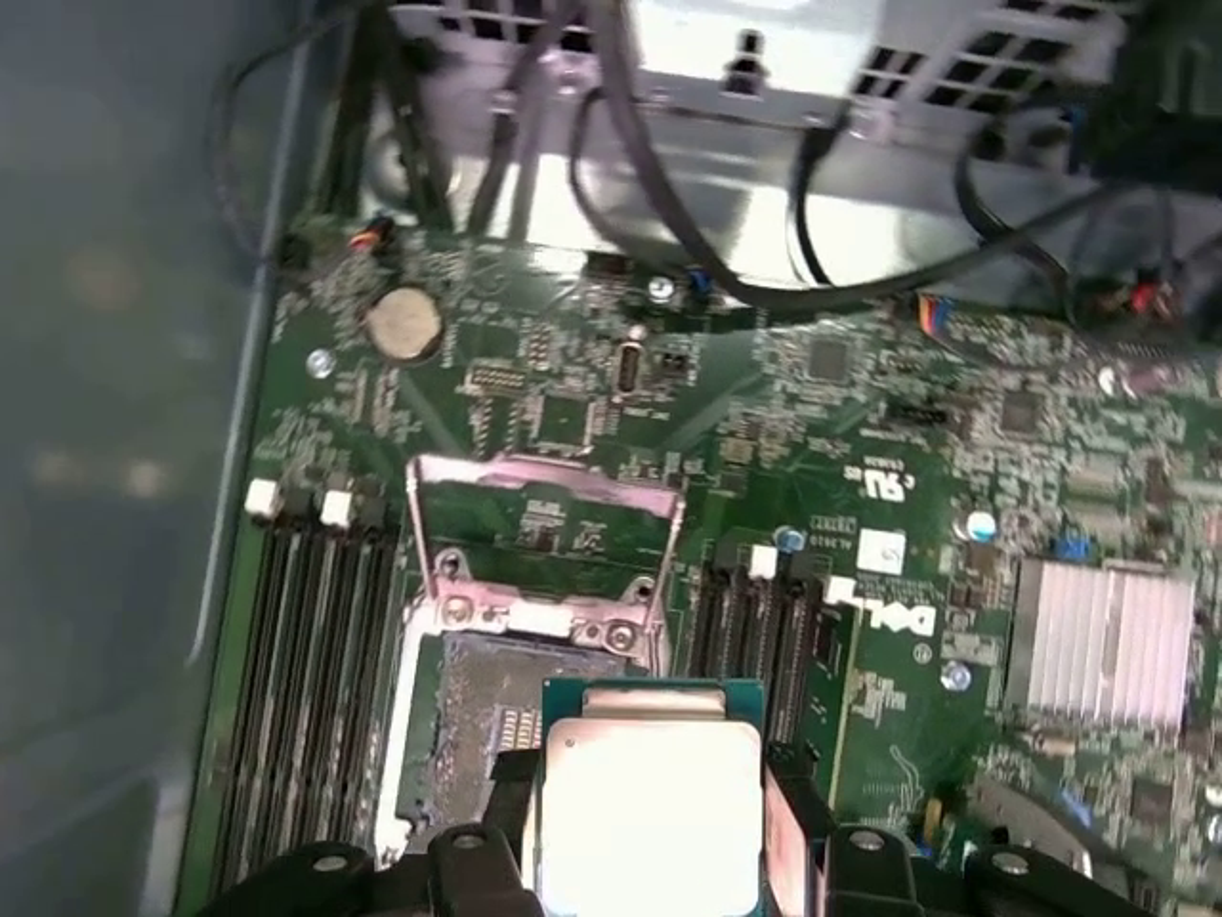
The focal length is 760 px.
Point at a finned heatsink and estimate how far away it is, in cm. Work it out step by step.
Pixel: (1100, 635)
Opposite edges: (1014, 635), (1187, 655)
Apparent size = √((1187 - 1014)² + (655 - 635)²) = 174 px
Actual size ≈ 4.7 cm
Distance from the camera = focal length · actual size / apparent size = 760 · 4.7 / 174 = 20.5 cm
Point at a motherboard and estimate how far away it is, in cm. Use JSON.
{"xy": [516, 482], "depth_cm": 21.9}
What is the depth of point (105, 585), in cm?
16.6
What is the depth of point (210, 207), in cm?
18.4
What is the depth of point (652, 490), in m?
0.219
